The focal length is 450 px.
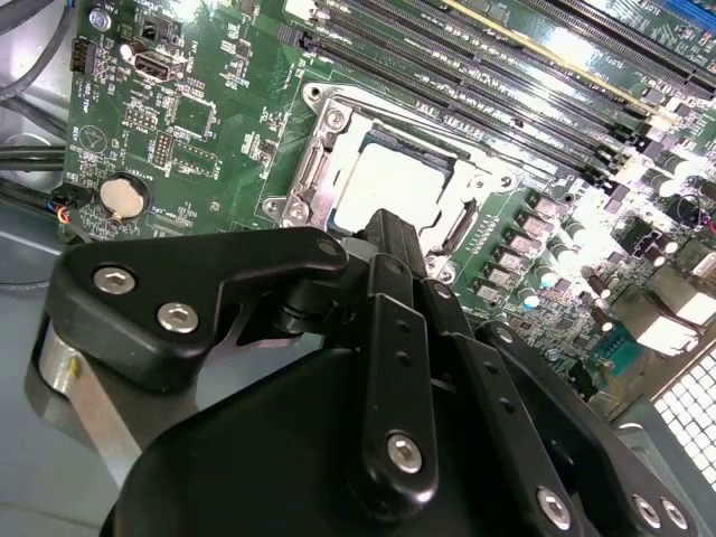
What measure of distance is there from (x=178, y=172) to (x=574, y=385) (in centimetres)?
24.5

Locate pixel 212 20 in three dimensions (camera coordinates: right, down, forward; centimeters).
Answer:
(-5.8, -9.7, 17.5)

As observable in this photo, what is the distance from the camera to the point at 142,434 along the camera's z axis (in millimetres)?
66

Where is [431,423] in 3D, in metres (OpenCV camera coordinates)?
(0.012, 0.026, 0.072)

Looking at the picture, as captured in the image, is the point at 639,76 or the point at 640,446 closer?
the point at 639,76

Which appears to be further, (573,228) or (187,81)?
(573,228)

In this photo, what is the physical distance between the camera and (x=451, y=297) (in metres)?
0.129

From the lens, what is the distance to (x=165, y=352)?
0.223 feet

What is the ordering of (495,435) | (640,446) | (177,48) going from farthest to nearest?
1. (640,446)
2. (177,48)
3. (495,435)

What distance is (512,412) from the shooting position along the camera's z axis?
8.5 centimetres

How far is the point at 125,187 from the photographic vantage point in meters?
0.205

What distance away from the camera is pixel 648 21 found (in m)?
0.171

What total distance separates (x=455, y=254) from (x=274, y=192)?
0.312 ft

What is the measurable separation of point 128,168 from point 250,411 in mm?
179

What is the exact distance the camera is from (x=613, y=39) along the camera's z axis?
168mm

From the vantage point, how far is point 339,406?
0.254ft

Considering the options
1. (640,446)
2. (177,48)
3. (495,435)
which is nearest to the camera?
(495,435)

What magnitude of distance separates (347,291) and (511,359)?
0.046 m

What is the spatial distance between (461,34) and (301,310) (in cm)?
13.1

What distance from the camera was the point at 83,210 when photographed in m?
0.219

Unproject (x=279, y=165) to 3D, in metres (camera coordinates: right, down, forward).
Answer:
(-0.036, -0.046, 0.205)
